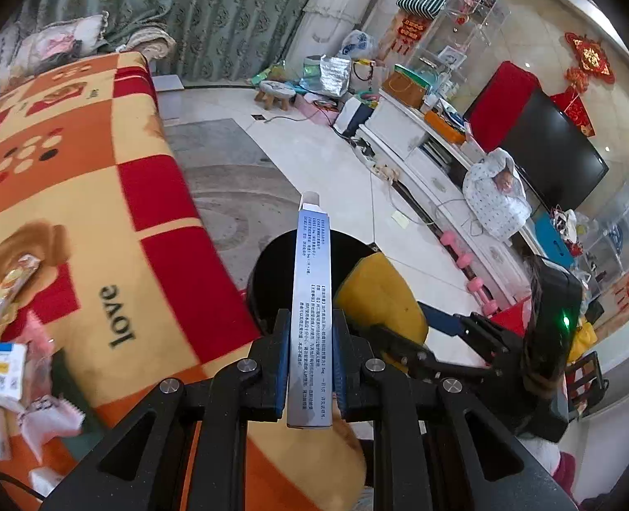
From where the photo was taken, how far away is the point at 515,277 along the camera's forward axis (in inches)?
44.27

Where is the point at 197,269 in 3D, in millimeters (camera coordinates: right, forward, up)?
(-107, 218, -13)

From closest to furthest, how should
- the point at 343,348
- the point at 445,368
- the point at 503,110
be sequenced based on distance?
the point at 343,348, the point at 445,368, the point at 503,110

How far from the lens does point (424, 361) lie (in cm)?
14.5

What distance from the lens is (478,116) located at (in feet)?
4.116

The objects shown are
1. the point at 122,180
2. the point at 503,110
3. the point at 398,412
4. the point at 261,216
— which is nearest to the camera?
the point at 398,412

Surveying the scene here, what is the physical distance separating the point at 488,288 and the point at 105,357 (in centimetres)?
164.6

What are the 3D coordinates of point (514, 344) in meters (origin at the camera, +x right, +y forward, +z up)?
(0.167, 0.153, -0.074)

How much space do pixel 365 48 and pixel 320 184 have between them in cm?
131.0

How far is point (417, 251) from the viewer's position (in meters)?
1.255

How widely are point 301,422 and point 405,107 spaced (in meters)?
1.652

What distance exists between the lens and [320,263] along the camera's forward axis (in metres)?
0.128

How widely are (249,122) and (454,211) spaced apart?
4.395 ft

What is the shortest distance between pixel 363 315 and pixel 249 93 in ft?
6.826

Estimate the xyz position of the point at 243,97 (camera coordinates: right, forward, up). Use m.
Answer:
(-0.524, 1.591, 1.184)

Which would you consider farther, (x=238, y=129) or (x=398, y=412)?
(x=238, y=129)

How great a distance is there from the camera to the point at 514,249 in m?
1.173

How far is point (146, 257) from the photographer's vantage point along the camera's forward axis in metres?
0.200

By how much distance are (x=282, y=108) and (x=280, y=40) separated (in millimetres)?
841

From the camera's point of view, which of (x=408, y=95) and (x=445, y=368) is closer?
(x=445, y=368)

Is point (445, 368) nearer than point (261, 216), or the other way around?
point (445, 368)

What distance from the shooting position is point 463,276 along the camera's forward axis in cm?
131.5

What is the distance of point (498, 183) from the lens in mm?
1038
